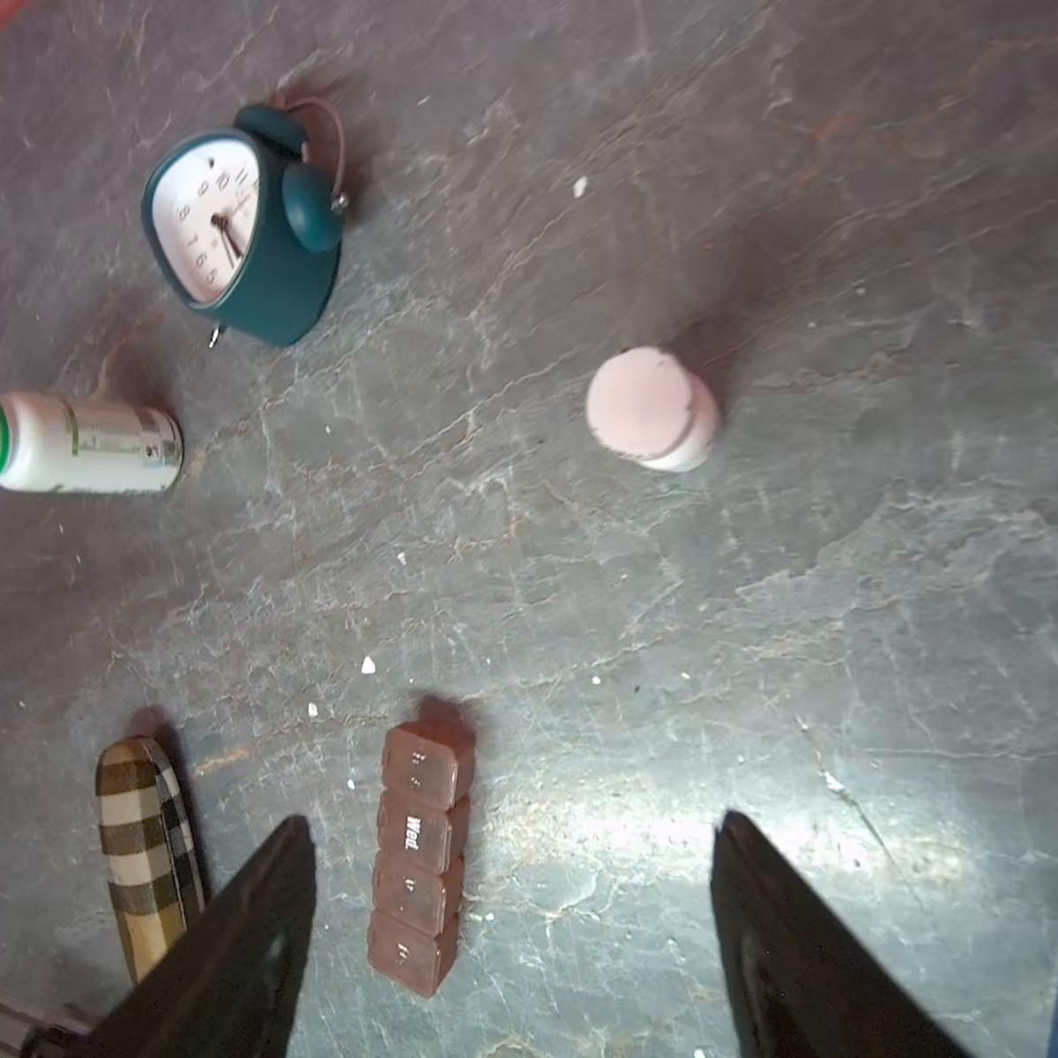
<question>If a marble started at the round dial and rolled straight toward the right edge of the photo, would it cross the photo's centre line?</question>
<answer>Yes</answer>
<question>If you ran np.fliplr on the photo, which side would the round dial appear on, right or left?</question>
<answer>Right</answer>
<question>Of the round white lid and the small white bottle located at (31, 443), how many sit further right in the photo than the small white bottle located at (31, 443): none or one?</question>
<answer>One</answer>
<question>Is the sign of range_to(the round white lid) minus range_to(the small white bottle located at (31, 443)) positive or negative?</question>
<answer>Negative</answer>
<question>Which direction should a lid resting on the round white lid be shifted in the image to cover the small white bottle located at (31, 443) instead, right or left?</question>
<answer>Left</answer>
